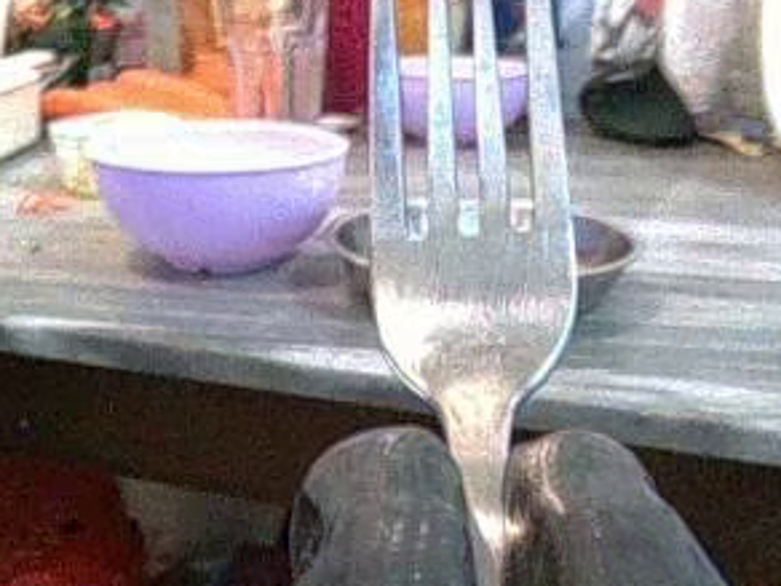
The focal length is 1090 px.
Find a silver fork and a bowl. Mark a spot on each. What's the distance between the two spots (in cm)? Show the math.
Silver fork: at (469, 287), depth ≈ 12.2 cm
Bowl: at (207, 193), depth ≈ 53.6 cm
Offset across the image ≈ 14.0 cm
Depth offset = 53.6 - 12.2 = 41.4 cm
Distance = √(offset across the image² + depth offset²) = √(14.0² + 41.4²) = 43.7 cm
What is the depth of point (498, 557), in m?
0.098
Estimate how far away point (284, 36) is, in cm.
77.3
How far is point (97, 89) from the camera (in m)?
0.924
